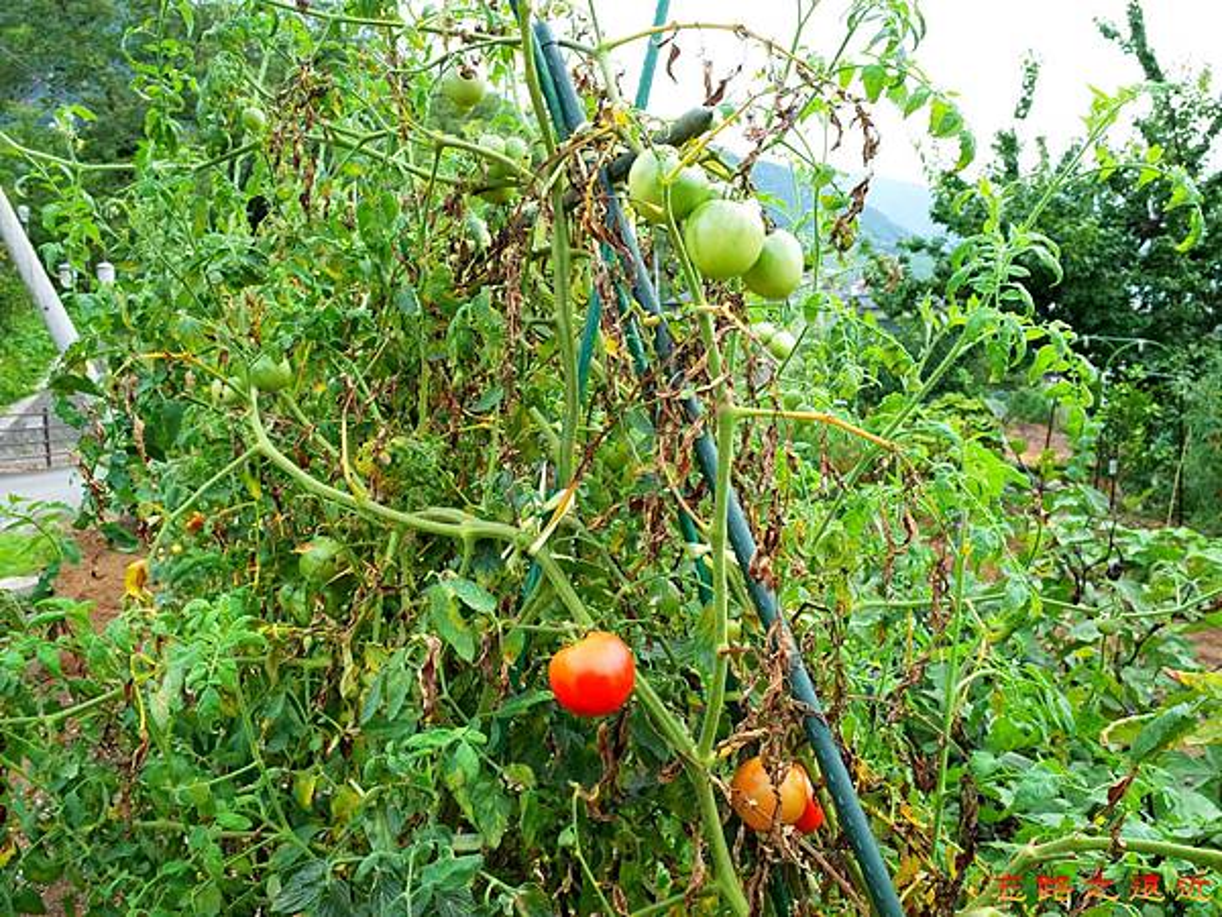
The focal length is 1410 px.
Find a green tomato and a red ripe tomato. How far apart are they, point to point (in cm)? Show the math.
Green tomato: pixel (724, 237), depth ≈ 100.9 cm
Red ripe tomato: pixel (593, 675), depth ≈ 109.8 cm
Gap in the image plane ≈ 34.0 cm
Depth gap = 109.8 - 100.9 = 8.9 cm
Total distance = sqrt(gap in the image plane^2 + depth gap^2) = sqrt(34.0^2 + 8.9^2) = 35.1 cm
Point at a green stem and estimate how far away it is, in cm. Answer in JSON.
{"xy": [717, 579], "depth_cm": 106.8}
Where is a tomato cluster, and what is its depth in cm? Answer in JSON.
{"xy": [715, 225], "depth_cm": 101.0}
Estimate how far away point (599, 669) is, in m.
1.098
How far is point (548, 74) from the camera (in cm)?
116.2
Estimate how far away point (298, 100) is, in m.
1.560
